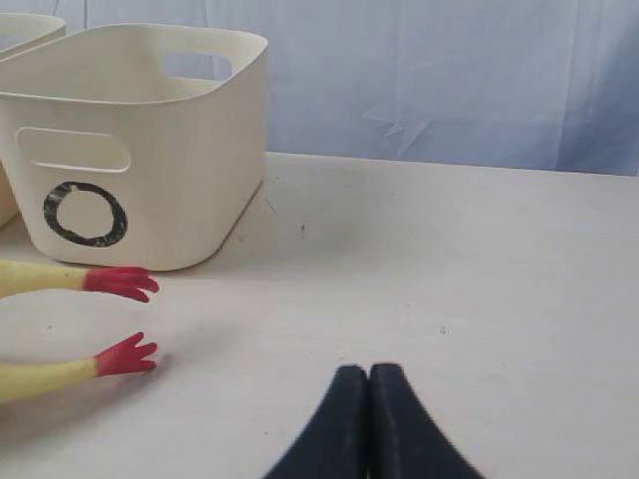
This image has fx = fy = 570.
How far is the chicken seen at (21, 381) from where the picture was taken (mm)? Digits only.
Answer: 321
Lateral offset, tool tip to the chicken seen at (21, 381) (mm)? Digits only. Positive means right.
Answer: -192
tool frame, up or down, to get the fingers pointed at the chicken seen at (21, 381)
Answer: down
